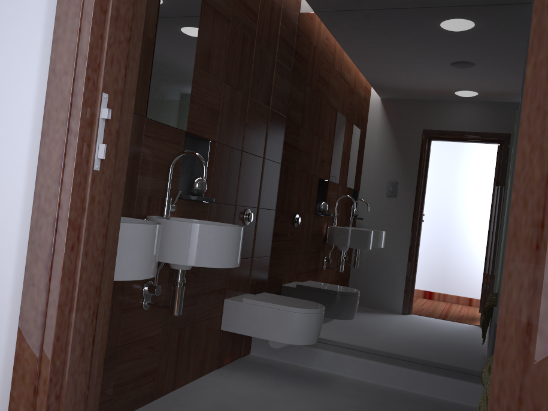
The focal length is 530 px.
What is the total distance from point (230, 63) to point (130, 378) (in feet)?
5.40

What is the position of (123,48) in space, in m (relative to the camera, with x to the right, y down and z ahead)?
(-0.28, -0.29, 0.97)

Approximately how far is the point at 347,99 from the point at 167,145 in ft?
5.05

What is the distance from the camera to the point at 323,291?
348 centimetres

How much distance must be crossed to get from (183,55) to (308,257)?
5.44ft

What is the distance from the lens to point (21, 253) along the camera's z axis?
3.26 ft

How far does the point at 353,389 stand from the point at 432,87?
1861mm

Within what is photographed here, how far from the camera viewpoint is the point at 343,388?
3.00 m

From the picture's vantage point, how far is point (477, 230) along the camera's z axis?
3.16m

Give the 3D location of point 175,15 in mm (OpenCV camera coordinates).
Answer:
(-429, -826, 2299)

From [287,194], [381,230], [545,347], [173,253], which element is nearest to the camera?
[545,347]

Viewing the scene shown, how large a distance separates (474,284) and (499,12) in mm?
1616

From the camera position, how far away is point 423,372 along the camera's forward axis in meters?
3.08

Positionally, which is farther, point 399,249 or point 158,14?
point 399,249

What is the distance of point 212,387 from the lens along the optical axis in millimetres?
2751

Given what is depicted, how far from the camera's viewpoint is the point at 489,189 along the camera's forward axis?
10.3 feet

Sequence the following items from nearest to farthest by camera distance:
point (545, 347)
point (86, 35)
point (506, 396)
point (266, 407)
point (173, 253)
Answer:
point (545, 347), point (506, 396), point (86, 35), point (173, 253), point (266, 407)

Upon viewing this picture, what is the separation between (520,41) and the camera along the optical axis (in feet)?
10.2

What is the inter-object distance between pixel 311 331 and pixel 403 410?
62 centimetres

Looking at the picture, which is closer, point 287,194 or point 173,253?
point 173,253

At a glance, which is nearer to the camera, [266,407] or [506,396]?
[506,396]

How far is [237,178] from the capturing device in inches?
120

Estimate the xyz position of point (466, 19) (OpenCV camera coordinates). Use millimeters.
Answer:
(1164, -1127, 3241)
